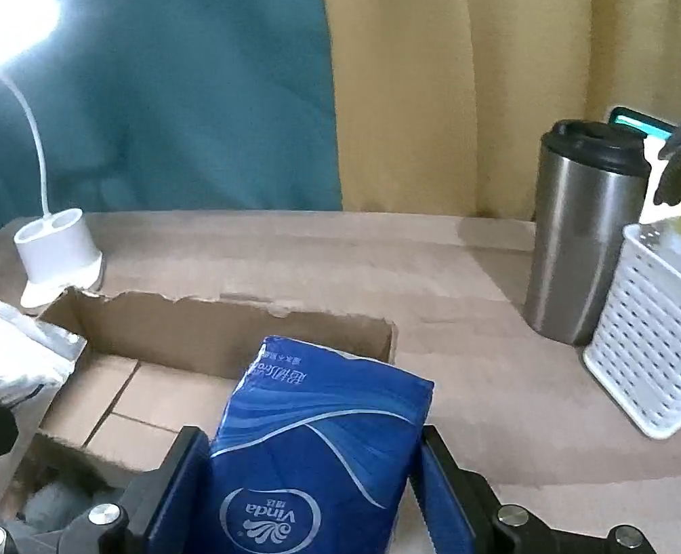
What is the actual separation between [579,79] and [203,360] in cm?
49.8

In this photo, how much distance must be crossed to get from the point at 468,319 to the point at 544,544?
28.7 centimetres

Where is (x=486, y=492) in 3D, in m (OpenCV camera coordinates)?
(0.033, 0.046, 0.080)

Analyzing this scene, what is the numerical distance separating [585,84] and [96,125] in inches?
24.37

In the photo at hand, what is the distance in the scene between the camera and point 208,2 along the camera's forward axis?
0.365m

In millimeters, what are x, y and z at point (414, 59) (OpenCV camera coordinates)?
(76, -218, 375)

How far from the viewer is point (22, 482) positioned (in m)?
0.180

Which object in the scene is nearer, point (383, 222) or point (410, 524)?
point (410, 524)

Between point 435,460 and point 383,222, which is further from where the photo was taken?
point 383,222

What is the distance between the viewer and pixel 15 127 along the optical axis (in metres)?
0.471

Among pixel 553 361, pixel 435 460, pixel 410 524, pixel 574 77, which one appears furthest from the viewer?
pixel 574 77

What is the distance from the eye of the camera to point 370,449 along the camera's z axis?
102mm

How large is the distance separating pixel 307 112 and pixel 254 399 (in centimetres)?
39.8

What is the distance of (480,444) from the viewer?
0.238m

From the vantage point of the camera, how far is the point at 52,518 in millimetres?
151

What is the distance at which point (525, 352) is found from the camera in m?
0.302

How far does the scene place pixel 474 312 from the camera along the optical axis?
1.134 feet

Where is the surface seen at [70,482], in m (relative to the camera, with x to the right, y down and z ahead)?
(-0.145, 0.108, 0.171)

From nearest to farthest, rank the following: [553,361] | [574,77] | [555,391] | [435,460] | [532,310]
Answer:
1. [435,460]
2. [555,391]
3. [553,361]
4. [532,310]
5. [574,77]

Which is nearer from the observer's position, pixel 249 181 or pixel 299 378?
pixel 299 378

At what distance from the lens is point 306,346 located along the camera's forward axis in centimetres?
12.4

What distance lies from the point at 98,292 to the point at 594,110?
1.981ft
